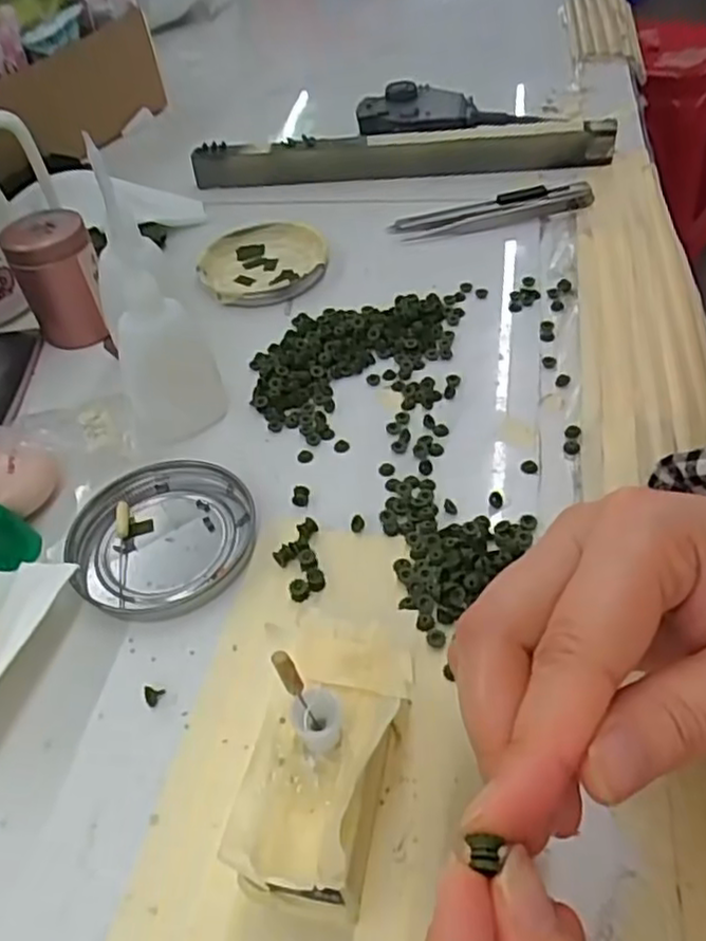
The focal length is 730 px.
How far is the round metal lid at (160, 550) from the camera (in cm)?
31.4
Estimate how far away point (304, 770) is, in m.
0.202
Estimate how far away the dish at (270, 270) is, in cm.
45.9
